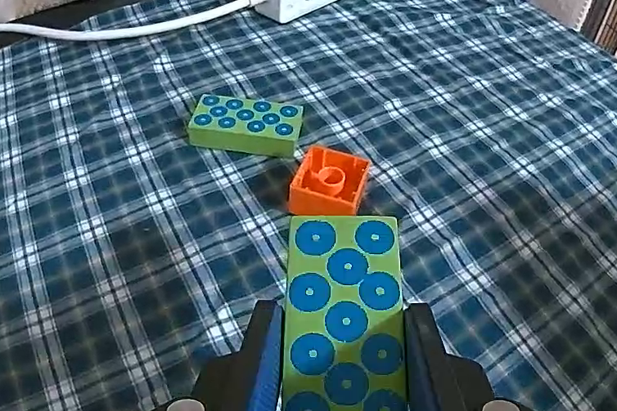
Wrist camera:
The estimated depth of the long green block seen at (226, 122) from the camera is 270 mm.
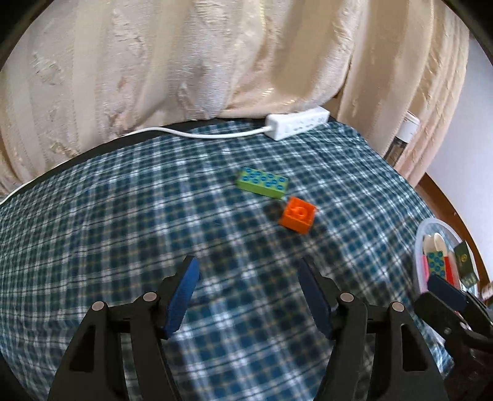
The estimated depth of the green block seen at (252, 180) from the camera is 241 mm.
